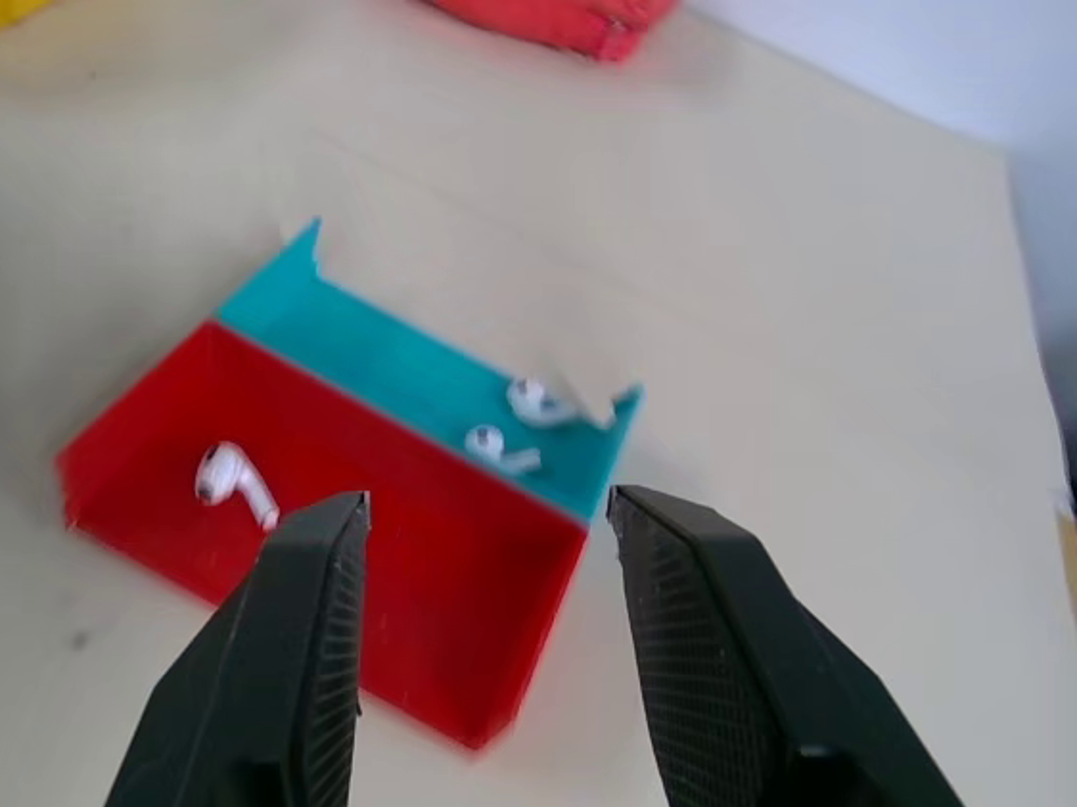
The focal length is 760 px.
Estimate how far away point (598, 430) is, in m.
0.31
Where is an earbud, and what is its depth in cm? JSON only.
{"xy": [227, 474], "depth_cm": 24.4}
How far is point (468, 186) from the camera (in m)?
0.39
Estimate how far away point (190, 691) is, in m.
0.06
